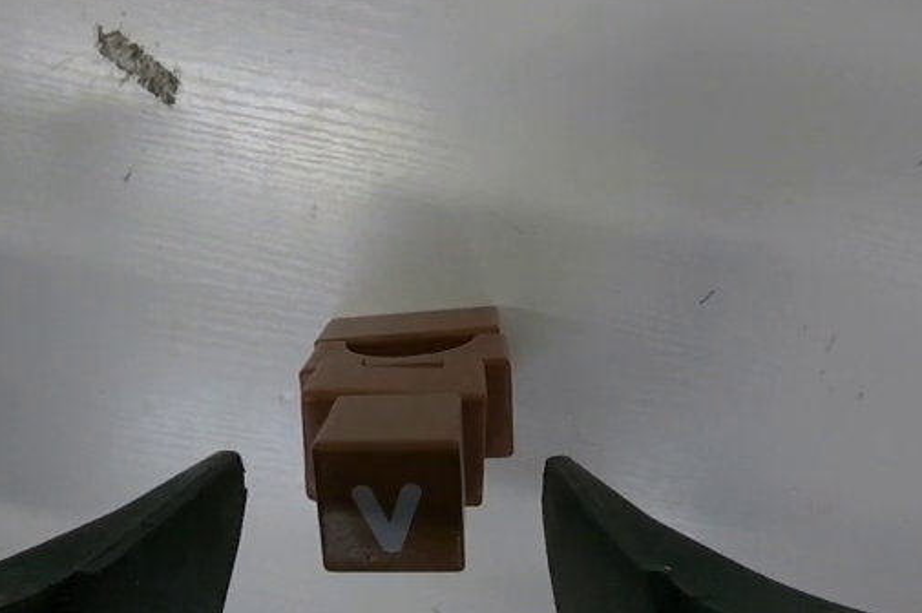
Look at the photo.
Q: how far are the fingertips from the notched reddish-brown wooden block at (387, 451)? approx. 0.9 cm
